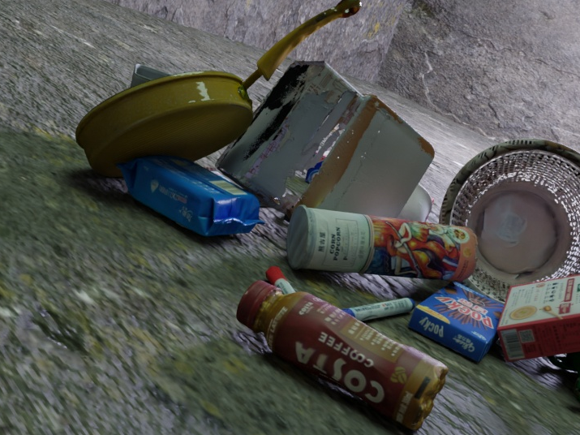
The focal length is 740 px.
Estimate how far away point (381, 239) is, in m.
0.82
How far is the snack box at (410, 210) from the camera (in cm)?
120.9
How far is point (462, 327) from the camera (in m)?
0.83
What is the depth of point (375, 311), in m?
0.76
